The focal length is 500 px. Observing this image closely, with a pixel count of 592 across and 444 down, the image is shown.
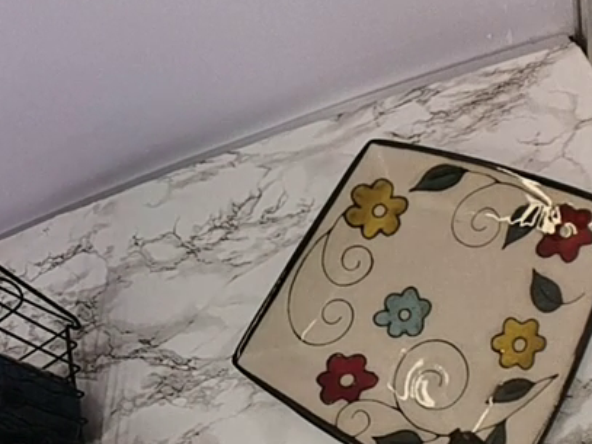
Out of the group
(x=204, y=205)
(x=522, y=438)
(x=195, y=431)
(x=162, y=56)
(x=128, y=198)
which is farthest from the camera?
(x=128, y=198)

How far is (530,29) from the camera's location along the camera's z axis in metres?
0.416

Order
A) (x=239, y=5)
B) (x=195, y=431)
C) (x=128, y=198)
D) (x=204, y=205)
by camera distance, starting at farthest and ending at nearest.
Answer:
(x=128, y=198)
(x=204, y=205)
(x=239, y=5)
(x=195, y=431)

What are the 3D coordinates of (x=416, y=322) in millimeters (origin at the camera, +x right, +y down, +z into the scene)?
(80, 65, 320)

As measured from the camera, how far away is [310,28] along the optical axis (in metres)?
0.418

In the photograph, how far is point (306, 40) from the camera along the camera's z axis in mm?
428

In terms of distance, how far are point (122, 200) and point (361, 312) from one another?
0.322 meters

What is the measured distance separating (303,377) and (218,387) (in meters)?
0.077

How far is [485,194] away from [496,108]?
98 mm

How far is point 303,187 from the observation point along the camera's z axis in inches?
17.19

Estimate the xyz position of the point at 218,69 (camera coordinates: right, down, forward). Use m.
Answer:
(-0.070, -0.143, 0.449)

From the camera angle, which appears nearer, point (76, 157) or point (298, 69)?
point (298, 69)

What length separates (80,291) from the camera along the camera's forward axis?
1.596 ft

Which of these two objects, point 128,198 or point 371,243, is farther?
point 128,198

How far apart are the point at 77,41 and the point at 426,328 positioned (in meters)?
0.377

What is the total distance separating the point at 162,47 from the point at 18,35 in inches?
5.46

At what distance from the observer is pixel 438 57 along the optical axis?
0.445 metres

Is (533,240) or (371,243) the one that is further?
(371,243)

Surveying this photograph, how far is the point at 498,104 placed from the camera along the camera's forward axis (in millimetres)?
396

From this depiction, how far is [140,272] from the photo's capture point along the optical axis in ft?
1.523

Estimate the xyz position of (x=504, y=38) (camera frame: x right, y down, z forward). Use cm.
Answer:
(19.9, -16.9, 42.5)

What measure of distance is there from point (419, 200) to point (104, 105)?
1.056 ft

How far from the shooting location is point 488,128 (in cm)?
38.7
